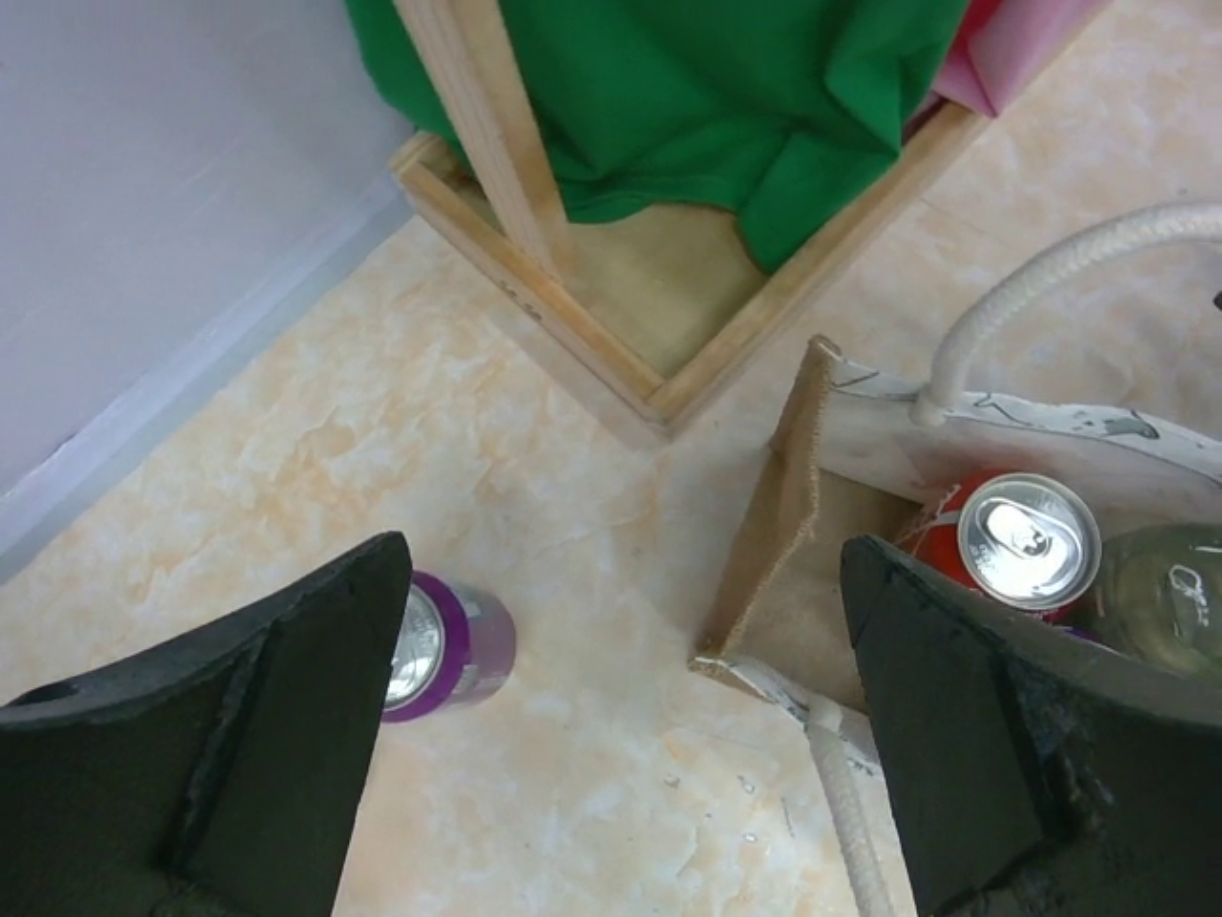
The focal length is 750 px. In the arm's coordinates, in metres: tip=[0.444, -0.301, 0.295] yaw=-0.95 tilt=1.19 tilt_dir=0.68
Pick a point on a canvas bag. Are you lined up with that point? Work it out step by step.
Canvas bag: at (850, 459)
Where the gripper would land if lowered straight down: (702, 645)
Gap right in the image ≈ 0.082 m
Gap up in the image ≈ 0.092 m
Image right, in the arm's axes = (cos(yaw), sin(yaw)) = (cos(-0.95), sin(-0.95)) = (0.582, -0.813)
Image up, in the arm's axes = (-sin(yaw), cos(yaw)) = (0.813, 0.582)
Move = gap right × image right + gap up × image up = 0.082 × (0.582, -0.813) + 0.092 × (0.813, 0.582) = (0.123, -0.013) m
Target = tip + move = (0.444, -0.301) + (0.123, -0.013) = (0.567, -0.314) m
Distance to move = √(0.123² + (-0.013)²) = 0.124 m
Lined up (within 0.02 m)? 0.124 ≥ 0.02, so no
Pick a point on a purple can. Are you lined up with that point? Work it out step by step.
Purple can: at (455, 648)
Where the gripper would land if lowered straight down: (702, 645)
Gap right in the image ≈ -0.097 m
Gap up in the image ≈ -0.007 m
Image right, in the arm's axes = (cos(yaw), sin(yaw)) = (cos(-0.95), sin(-0.95)) = (0.582, -0.813)
Image up, in the arm's axes = (-sin(yaw), cos(yaw)) = (0.813, 0.582)
Move = gap right × image right + gap up × image up = -0.097 × (0.582, -0.813) + (-0.007) × (0.813, 0.582) = (-0.062, 0.075) m
Target = tip + move = (0.444, -0.301) + (-0.062, 0.075) = (0.382, -0.226) m
Distance to move = √((-0.062)² + 0.075²) = 0.097 m
Lined up (within 0.02 m)? 0.097 ≥ 0.02, so no
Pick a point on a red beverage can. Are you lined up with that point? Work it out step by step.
Red beverage can: at (1012, 535)
Where the gripper would land if lowered straight down: (702, 645)
Gap right in the image ≈ 0.129 m
Gap up in the image ≈ 0.033 m
Image right, in the arm's axes = (cos(yaw), sin(yaw)) = (cos(-0.95), sin(-0.95)) = (0.582, -0.813)
Image up, in the arm's axes = (-sin(yaw), cos(yaw)) = (0.813, 0.582)
Move = gap right × image right + gap up × image up = 0.129 × (0.582, -0.813) + 0.033 × (0.813, 0.582) = (0.102, -0.086) m
Target = tip + move = (0.444, -0.301) + (0.102, -0.086) = (0.546, -0.387) m
Distance to move = √(0.102² + (-0.086)²) = 0.133 m
Lined up (within 0.02 m)? 0.133 ≥ 0.02, so no
